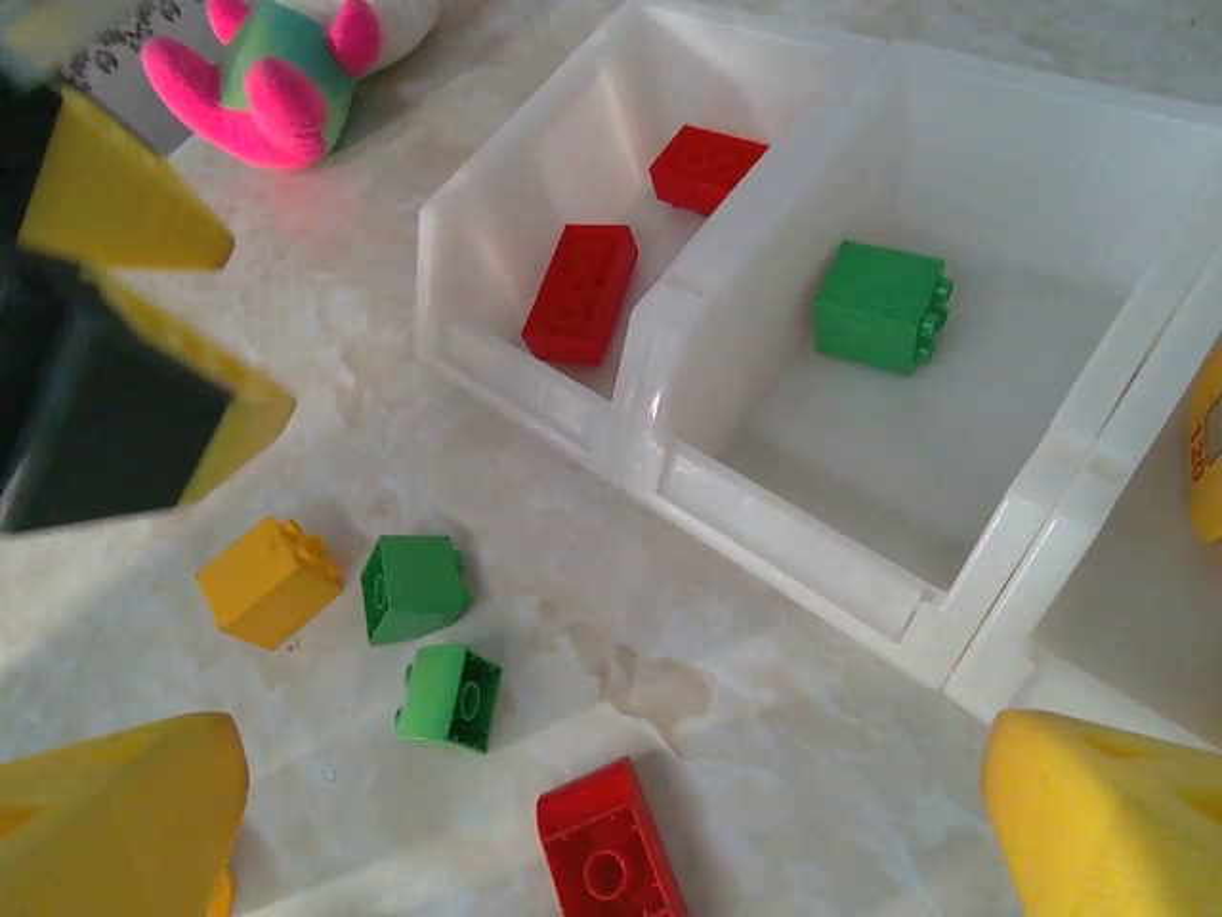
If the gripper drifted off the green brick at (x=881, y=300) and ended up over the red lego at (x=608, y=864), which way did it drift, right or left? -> left
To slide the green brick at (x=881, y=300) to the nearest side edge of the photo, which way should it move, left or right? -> right
